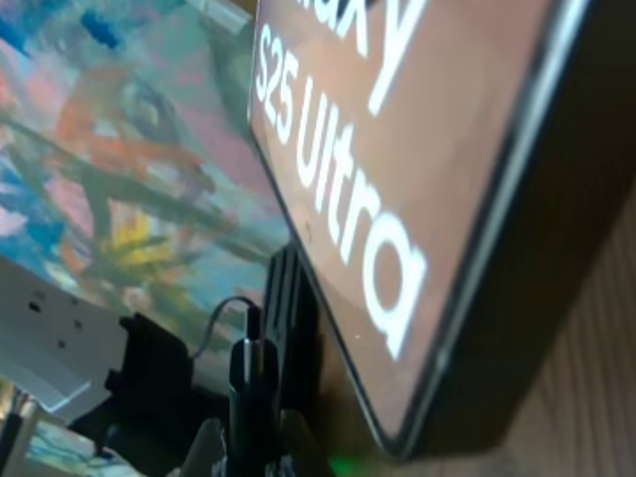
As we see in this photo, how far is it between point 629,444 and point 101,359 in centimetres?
28.0

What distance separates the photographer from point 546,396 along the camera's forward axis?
0.301 metres

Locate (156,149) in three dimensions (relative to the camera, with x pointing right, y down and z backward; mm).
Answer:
(-293, -162, -1010)

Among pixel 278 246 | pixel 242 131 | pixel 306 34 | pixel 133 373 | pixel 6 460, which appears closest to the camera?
pixel 306 34

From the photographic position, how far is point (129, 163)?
104.5cm

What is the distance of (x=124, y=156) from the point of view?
102.9cm

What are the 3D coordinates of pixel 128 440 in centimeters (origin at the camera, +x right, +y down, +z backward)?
(-12.5, 13.3, -36.0)

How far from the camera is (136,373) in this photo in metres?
0.362

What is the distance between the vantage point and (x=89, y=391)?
1.101 ft

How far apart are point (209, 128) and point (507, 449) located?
76.8 cm

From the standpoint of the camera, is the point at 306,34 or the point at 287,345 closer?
the point at 306,34

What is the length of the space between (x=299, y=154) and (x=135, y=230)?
3.927ft

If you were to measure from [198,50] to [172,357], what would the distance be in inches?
22.83

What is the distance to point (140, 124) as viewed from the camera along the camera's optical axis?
3.167 ft

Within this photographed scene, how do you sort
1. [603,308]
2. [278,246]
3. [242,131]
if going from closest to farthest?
1. [603,308]
2. [242,131]
3. [278,246]

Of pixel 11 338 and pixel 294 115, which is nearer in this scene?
pixel 294 115

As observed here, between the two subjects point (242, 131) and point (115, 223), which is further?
point (115, 223)

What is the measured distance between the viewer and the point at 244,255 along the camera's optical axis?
1234 mm

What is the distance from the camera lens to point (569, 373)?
0.977ft

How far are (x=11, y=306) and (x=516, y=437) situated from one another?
28.3cm

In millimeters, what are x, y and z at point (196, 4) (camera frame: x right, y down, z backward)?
(-168, -322, -779)

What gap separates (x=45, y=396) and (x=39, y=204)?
0.957 meters

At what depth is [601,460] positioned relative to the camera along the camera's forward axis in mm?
266
